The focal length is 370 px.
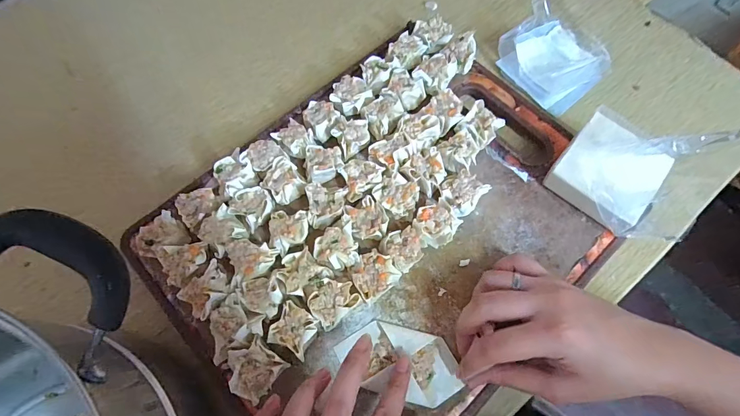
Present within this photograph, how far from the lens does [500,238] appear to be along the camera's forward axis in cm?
32.4

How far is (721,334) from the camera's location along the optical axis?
1250 millimetres

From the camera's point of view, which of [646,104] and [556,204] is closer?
[556,204]

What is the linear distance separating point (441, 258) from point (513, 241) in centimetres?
6.6

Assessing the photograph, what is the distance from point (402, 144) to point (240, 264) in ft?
0.56

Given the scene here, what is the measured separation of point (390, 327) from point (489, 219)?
13.0cm

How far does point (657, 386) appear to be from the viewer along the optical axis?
0.761ft

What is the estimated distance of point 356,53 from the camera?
0.42 metres

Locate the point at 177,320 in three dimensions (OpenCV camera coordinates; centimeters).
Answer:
(-15.4, 9.0, 29.7)

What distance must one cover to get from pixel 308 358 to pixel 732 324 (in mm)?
1599

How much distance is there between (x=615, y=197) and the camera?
1.016 feet

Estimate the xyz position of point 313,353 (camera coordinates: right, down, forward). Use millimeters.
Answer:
(-44, 114, 289)

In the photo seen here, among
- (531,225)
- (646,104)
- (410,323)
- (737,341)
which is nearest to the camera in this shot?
(410,323)

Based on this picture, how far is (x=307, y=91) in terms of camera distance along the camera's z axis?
401mm

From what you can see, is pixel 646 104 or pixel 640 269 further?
pixel 646 104

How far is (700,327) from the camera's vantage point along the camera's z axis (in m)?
1.29

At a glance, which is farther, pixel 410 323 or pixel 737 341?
pixel 737 341

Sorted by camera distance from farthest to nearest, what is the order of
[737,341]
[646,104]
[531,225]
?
[737,341] → [646,104] → [531,225]

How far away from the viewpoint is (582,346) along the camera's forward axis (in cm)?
22.7

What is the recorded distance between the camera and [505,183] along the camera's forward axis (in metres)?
0.34

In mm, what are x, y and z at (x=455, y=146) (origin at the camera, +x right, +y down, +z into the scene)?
(76, -55, 331)

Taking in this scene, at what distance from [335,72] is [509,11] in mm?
217
